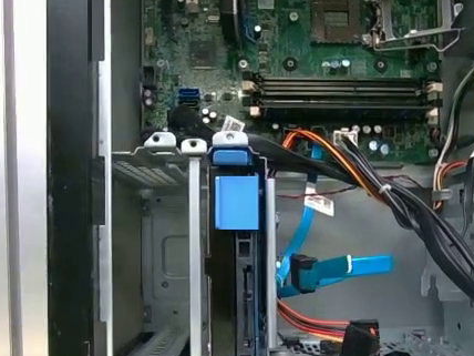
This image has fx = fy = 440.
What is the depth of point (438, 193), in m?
0.338
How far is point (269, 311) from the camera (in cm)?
22.6
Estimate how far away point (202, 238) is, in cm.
22.1
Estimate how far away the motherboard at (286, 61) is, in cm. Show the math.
Actual span ~ 24.3 cm
Opposite edges: (144, 60), (440, 64)
Span in pixels = sqrt((440 - 144)**2 + (64 - 60)**2) = 296 px
Distance from the camera = focal length * actual span / span in pixels = 440 * 24.3 / 296 = 36.1 cm
